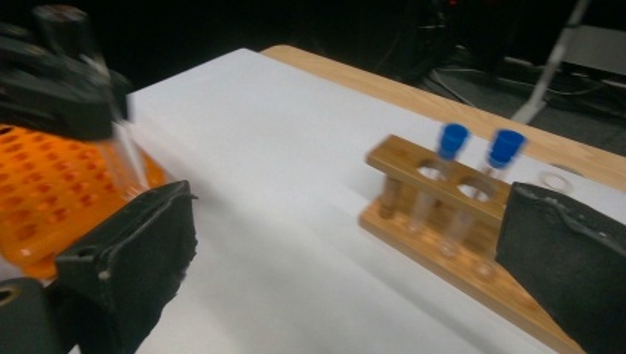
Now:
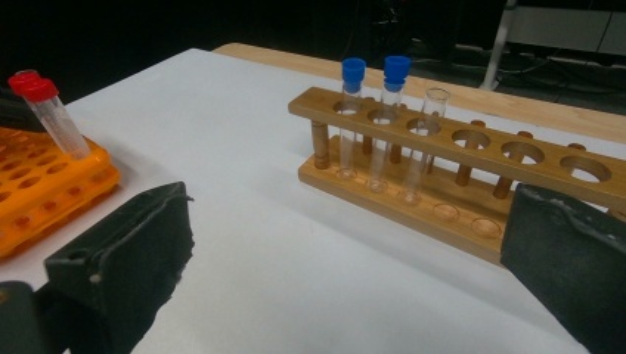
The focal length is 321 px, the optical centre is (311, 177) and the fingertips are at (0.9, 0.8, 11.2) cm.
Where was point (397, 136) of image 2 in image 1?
[491, 216]
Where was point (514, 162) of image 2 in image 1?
out of view
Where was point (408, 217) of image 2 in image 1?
[480, 292]
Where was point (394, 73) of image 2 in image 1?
[504, 151]
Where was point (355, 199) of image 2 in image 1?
[420, 259]
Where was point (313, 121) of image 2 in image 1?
[390, 177]
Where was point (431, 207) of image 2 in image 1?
[509, 285]
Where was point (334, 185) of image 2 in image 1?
[399, 240]
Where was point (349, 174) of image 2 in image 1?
[415, 230]
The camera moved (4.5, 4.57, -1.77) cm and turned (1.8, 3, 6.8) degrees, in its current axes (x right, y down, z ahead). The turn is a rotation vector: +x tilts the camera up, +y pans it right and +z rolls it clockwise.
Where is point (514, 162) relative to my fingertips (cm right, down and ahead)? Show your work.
Same point in image 1: out of view, so can't triangulate
Depth ≈ 18.2 cm
Right of the camera = (x - centre x) * depth / focal length = (514 - 311) * 18.2 / 321 = 11.5 cm
Down from the camera = (y - centre y) * depth / focal length = (162 - 177) * 18.2 / 321 = -0.9 cm
Offset = (right, down, depth) - fingertips = (11.5, -0.9, 18.2) - (0.9, 0.8, 11.2) = (10.6, -1.7, 7.0) cm
Would the fingertips close on that exact spot? no
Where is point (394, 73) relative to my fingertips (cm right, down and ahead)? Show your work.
Same point in image 1: (504, 151)
Lens distortion: small
Corrected for the turn = (504, 151) rotated by (-1.8, -3, -6.8) degrees = (478, 141)
Disparity in x = 478 - 394 = 84 px
Pixels from centre = 478 - 311 = 167 px
Depth = (focal length * move right - pixels from centre * move ahead) / disparity = (321 * 4.5 - 167 * (-1.77)) / 84 = (1444.5 - (-295.59)) / 84 = 1740.09 / 84 = 20.7 cm
Right of the camera = (x - centre x) * depth / focal length = (394 - 311) * 20.7 / 321 = 5.4 cm
Down from the camera = (y - centre y) * depth / focal length = (73 - 177) * 20.7 / 321 = -6.7 cm
Offset = (right, down, depth) - fingertips = (5.4, -6.7, 20.7) - (0.9, 0.8, 11.2) = (4.5, -7.5, 9.5) cm
Would the fingertips close on that exact spot? no
